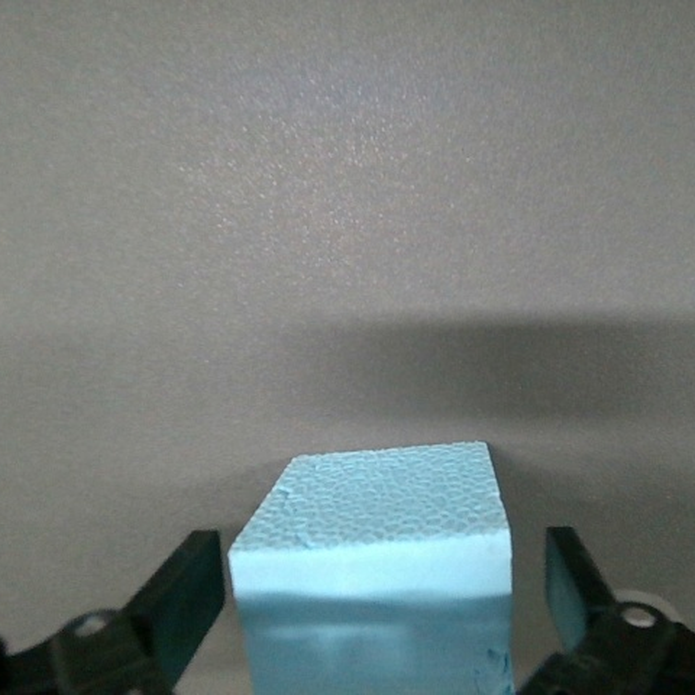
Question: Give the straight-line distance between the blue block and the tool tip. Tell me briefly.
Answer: The fingertips are 5.9 cm from the blue block.

